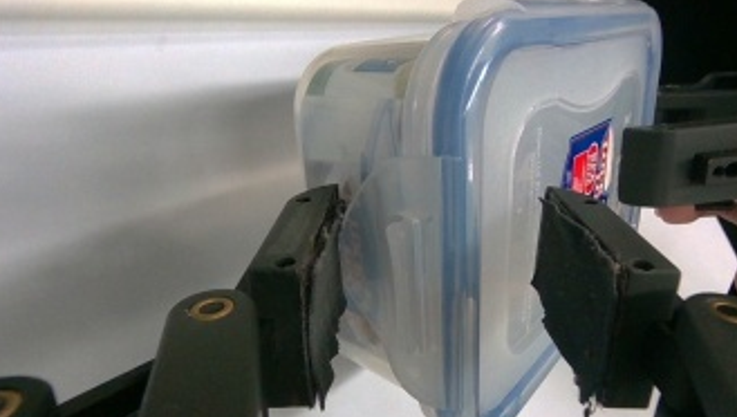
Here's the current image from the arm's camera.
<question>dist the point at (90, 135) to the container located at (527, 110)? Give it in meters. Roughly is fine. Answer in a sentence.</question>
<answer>The estimated distance from the container located at (527, 110) to the point at (90, 135) is 0.12 meters.</answer>
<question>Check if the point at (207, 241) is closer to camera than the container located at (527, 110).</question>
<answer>No</answer>
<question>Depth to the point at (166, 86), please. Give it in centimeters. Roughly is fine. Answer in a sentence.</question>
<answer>The point at (166, 86) sits 16 centimeters from the camera.</answer>
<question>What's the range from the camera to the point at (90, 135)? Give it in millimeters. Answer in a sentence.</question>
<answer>Measured from the camera, the point at (90, 135) is 144 millimeters away.</answer>
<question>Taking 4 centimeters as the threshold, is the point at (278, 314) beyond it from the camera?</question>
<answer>Yes</answer>
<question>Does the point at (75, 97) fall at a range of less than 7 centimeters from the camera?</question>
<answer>No</answer>
